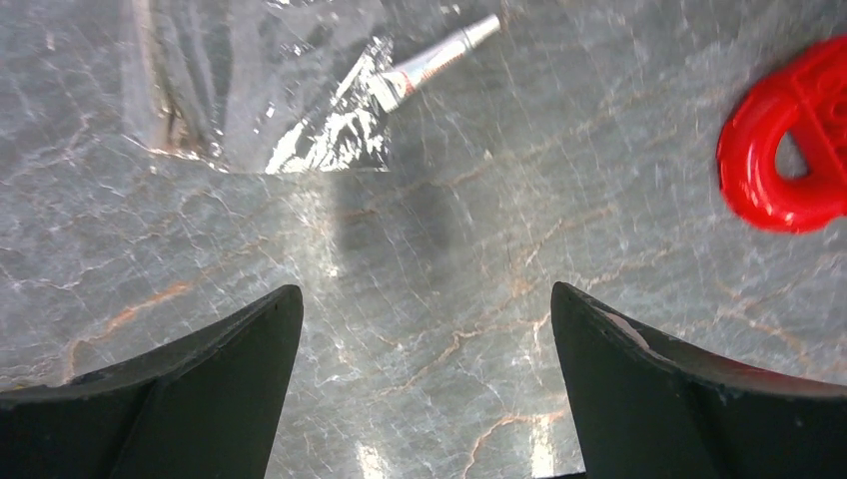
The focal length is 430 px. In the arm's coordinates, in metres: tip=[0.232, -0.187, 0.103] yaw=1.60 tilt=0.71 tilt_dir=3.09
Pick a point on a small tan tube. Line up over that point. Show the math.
Small tan tube: at (439, 55)
Spot straight below the gripper: (414, 245)
Error right in the picture ≈ 0.013 m
Error up in the picture ≈ 0.098 m
Picture right, in the arm's axes = (cos(yaw), sin(yaw)) = (cos(1.60), sin(1.60)) = (-0.029, 1.000)
Picture up, in the arm's axes = (-sin(yaw), cos(yaw)) = (-1.000, -0.029)
Move = error right × picture right + error up × picture up = 0.013 × (-0.029, 1.000) + 0.098 × (-1.000, -0.029) = (-0.098, 0.010) m
New position = tip + move = (0.232, -0.187) + (-0.098, 0.010) = (0.134, -0.177) m
Length of the move = √((-0.098)² + 0.010²) = 0.099 m
Already lined up (within 0.02 m)? 0.099 ≥ 0.02, so no
